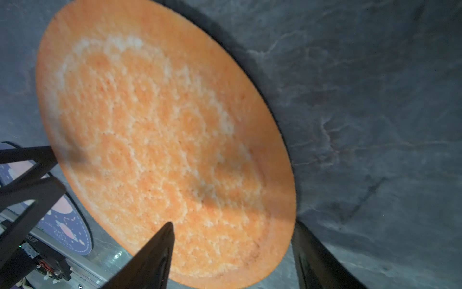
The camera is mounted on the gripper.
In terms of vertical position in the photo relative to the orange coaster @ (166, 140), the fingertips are further down.
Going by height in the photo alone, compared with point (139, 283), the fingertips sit higher.
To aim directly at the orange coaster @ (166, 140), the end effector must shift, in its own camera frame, up.
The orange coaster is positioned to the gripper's left.
